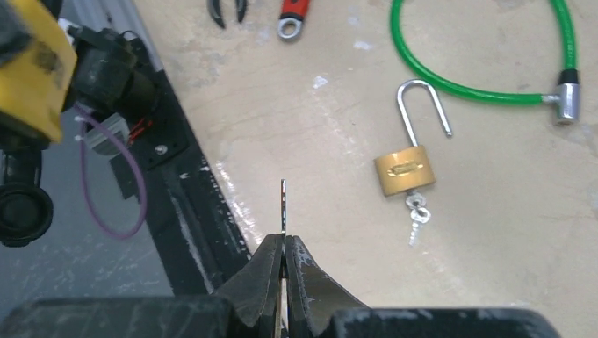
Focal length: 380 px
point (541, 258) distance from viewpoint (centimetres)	39
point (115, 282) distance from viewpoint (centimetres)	49
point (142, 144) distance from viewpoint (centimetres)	52
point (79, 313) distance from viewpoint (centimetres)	3
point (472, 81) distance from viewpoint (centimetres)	45
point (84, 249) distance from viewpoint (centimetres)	51
